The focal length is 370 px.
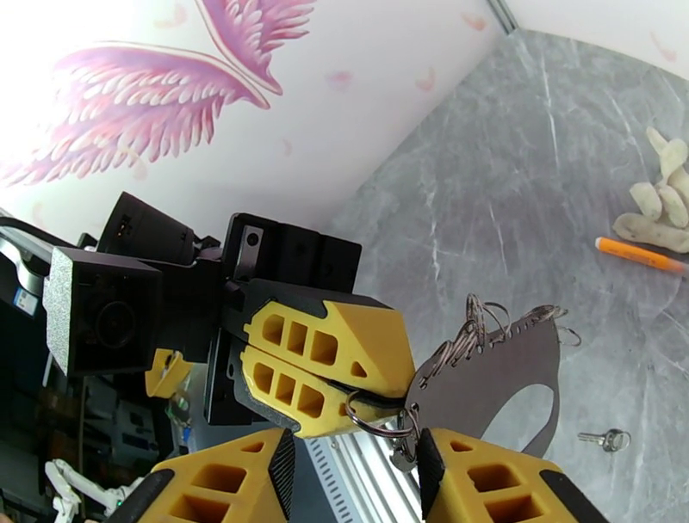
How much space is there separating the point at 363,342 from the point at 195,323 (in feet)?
0.302

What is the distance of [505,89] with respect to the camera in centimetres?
57.2

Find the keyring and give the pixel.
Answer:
(482, 378)

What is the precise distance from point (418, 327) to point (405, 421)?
1.263 ft

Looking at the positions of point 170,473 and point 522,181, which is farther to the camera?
point 522,181

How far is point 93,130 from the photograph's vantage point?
1.598 feet

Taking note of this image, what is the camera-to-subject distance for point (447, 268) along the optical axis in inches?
19.54

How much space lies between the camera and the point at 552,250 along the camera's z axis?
399 millimetres

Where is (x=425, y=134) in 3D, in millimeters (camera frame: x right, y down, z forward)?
(137, -249, 662)

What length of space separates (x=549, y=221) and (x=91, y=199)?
77.5cm

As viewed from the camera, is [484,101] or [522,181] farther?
[484,101]

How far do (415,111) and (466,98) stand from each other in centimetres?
12.5

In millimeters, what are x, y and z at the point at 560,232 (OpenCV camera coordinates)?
(259, -39, 400)

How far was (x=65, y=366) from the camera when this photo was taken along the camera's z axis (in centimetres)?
8.9

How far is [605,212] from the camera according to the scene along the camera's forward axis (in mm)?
365

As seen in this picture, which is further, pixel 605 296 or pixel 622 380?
pixel 605 296

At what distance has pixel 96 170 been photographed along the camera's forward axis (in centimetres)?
52.9

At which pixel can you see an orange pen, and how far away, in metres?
[642, 255], 0.300 metres

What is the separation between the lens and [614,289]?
32.4 centimetres
